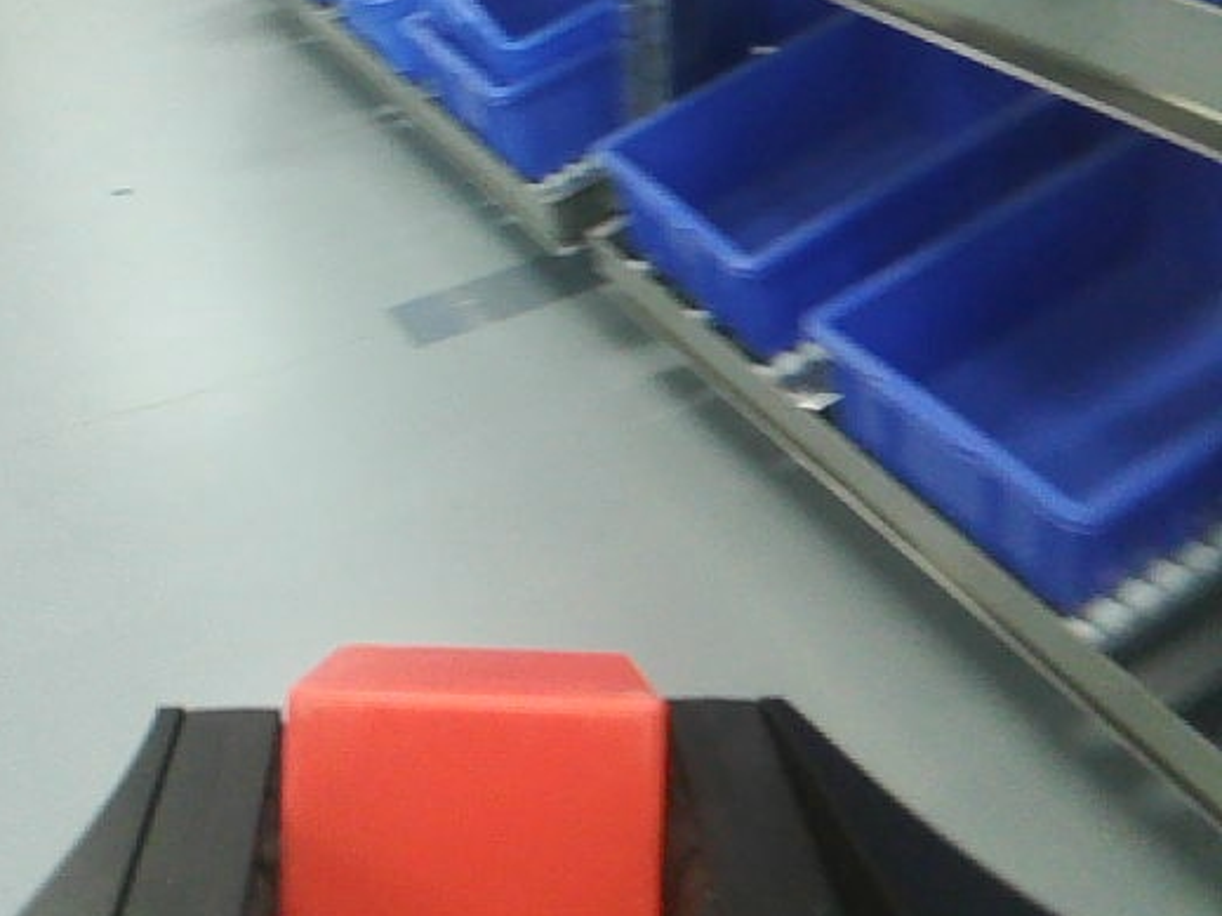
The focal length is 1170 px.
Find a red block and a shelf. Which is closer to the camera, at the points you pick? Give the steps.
Red block: at (469, 863), depth ≈ 10.6 cm
Shelf: at (893, 523), depth ≈ 119.0 cm
Compare the depths: 10.6 < 119.0
Closer: red block
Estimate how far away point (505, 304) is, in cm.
182.1
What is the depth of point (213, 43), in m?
2.760
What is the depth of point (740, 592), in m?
1.343
